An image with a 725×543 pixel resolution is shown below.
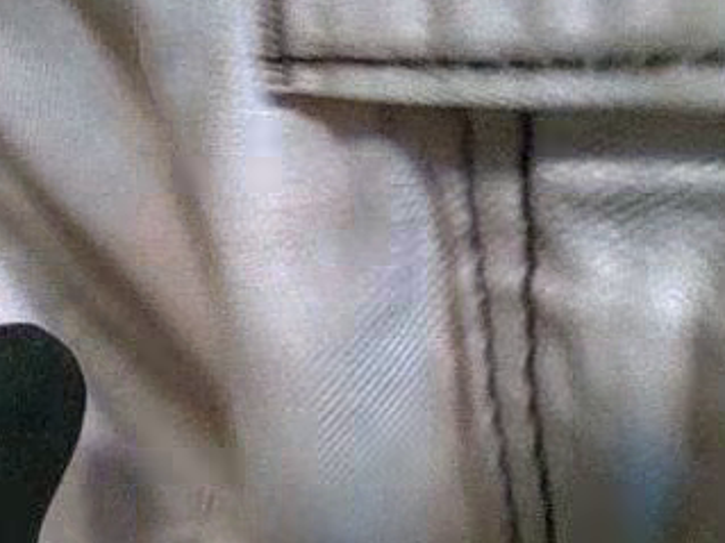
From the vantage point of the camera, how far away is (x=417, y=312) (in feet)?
0.24

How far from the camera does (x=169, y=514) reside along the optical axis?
0.401 feet

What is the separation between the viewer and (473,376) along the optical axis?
7.3 centimetres

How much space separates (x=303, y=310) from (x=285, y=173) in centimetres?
1.2

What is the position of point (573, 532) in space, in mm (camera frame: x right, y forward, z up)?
(16, 74, -21)

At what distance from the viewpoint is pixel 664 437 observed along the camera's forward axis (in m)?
0.07

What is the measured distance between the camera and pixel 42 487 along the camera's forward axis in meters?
0.08

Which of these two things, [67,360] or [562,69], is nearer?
[562,69]

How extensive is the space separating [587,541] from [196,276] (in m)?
0.04

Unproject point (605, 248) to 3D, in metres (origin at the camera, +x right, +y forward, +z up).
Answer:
(0.016, 0.065, 0.001)

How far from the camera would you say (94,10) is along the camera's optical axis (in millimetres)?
90

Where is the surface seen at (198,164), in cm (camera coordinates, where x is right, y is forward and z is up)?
(-1.5, 8.2, 0.9)

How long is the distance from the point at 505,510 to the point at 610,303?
21 mm

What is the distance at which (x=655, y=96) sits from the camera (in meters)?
0.06

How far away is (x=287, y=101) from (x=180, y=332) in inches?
1.29

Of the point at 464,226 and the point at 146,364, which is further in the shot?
the point at 146,364

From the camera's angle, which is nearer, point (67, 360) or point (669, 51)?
point (669, 51)

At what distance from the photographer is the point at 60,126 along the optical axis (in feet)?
0.34

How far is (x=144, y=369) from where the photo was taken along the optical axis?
10.9 cm

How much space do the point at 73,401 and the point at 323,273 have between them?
2.9cm

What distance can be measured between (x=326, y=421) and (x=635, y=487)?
1.03 inches
